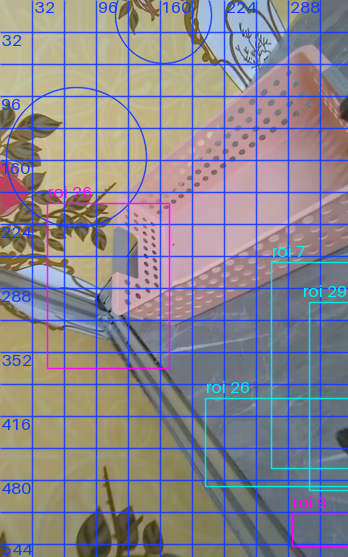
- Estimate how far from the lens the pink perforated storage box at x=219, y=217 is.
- ~17.0 inches
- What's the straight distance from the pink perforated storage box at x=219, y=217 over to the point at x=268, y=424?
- ~10.6 inches
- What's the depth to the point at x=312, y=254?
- ~11.7 inches
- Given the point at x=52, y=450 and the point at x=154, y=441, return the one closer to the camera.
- The point at x=52, y=450
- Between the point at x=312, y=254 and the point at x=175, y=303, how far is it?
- ~5.7 inches
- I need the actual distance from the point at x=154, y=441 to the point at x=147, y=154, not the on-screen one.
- ~16.9 inches
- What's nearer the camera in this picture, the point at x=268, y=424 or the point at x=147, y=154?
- The point at x=268, y=424
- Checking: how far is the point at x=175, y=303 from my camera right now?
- ~13.9 inches
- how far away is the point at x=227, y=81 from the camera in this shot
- ~20.7 inches
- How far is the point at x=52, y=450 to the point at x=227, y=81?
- ~22.8 inches
